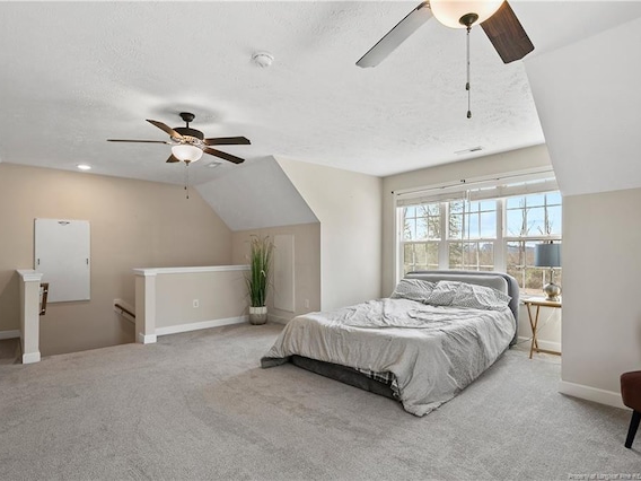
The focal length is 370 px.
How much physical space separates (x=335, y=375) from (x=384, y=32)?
2698 millimetres

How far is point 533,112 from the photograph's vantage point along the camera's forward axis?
332 centimetres

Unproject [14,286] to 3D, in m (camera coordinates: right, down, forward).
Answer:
(-4.30, 0.64, 5.27)

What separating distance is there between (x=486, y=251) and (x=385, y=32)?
12.1 ft

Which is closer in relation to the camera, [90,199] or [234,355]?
[234,355]

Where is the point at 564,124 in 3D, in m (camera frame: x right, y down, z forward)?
(1.79, -0.85, 2.66)

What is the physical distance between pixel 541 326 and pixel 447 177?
7.53 ft

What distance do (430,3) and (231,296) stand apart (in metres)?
5.27

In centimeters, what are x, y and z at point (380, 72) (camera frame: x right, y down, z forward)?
(43, -119, 260)

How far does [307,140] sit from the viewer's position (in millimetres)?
4192

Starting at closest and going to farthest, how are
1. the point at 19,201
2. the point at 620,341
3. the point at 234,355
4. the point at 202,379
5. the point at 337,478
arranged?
the point at 337,478 < the point at 620,341 < the point at 202,379 < the point at 234,355 < the point at 19,201

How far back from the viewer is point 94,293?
19.3 ft

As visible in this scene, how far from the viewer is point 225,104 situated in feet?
10.4

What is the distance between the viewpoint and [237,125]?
3.73 metres

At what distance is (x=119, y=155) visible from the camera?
4.78m

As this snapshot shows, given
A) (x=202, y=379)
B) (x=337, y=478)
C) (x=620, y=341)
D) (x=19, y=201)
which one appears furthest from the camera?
(x=19, y=201)

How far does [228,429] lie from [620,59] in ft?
11.0

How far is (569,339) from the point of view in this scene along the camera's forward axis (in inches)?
118

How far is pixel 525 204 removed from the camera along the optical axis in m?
4.60

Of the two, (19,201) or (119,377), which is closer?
(119,377)

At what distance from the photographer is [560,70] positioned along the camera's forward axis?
239 centimetres

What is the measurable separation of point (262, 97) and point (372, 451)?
106 inches

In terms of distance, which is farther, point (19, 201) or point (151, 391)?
point (19, 201)
